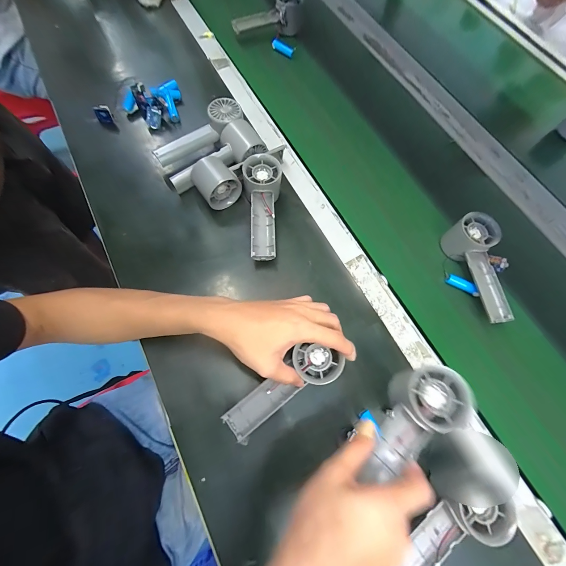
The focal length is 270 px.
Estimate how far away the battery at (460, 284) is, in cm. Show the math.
Opposite edges: (445, 278), (479, 294)
Real size ~ 5.7 cm
Apparent size = sqrt((479 - 445)**2 + (294 - 278)**2) = 38 px
Depth = focal length * real size / apparent size = 270 * 5.7 / 38 = 40.5 cm
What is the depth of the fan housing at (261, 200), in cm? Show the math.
Opposite edges: (260, 153), (271, 260)
Real size ~ 16.1 cm
Apparent size = sqrt((271 - 260)**2 + (260 - 153)**2) = 108 px
Depth = focal length * real size / apparent size = 270 * 16.1 / 108 = 40.2 cm
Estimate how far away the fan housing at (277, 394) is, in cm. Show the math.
Opposite edges: (228, 425), (335, 350)
Real size ~ 15.3 cm
Apparent size = sqrt((335 - 228)**2 + (425 - 350)**2) = 131 px
Depth = focal length * real size / apparent size = 270 * 15.3 / 131 = 31.5 cm
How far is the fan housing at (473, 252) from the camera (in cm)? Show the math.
Opposite edges: (452, 227), (513, 319)
Real size ~ 16.2 cm
Apparent size = sqrt((513 - 452)**2 + (319 - 227)**2) = 110 px
Depth = focal length * real size / apparent size = 270 * 16.2 / 110 = 39.8 cm
